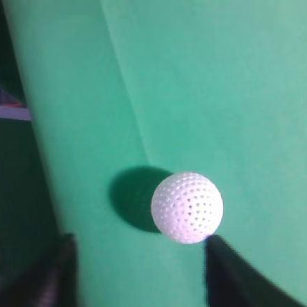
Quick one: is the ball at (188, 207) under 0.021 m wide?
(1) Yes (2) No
(2)
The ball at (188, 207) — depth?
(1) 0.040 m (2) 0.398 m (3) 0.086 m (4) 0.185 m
(4)
